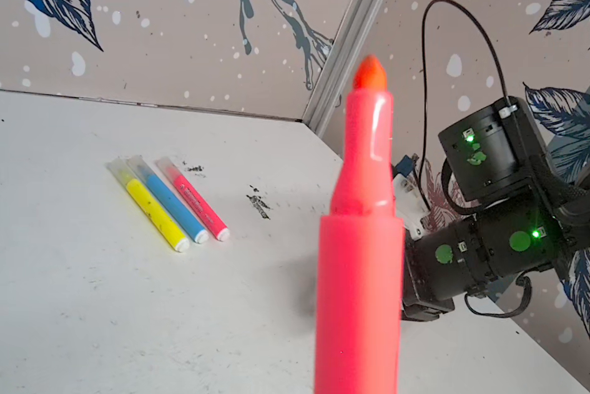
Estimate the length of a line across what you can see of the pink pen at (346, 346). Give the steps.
Actual span: about 1.4 cm
Endpoints: (315, 345), (400, 349)
Span in pixels = sqrt((400 - 315)^2 + (349 - 345)^2) = 85 px
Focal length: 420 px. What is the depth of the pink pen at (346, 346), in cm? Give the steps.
Distance from the camera = focal length * actual span / span in pixels = 420 * 1.4 / 85 = 6.9 cm
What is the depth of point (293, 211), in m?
0.579
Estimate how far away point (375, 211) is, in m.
0.069
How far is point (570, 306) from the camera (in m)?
0.665
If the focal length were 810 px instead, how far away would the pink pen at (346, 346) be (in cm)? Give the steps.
Distance from the camera = focal length * actual span / span in pixels = 810 * 1.4 / 85 = 13.3 cm
